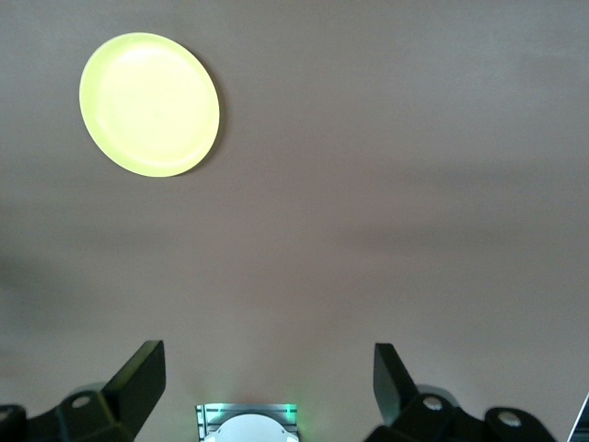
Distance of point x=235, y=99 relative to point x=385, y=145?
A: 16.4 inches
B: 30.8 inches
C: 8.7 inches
C
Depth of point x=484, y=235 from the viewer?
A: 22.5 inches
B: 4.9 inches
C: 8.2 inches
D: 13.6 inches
A
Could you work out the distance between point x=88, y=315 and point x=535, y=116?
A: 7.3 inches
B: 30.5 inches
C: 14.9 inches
B
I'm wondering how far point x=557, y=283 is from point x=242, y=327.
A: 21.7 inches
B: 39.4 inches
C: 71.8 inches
A
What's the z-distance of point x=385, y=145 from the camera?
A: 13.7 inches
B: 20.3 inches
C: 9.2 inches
B
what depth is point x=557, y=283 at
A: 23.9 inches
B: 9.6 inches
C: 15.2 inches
A
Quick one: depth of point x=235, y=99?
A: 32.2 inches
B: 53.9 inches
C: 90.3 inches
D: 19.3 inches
D
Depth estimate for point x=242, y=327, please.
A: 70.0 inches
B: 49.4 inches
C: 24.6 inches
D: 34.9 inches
C
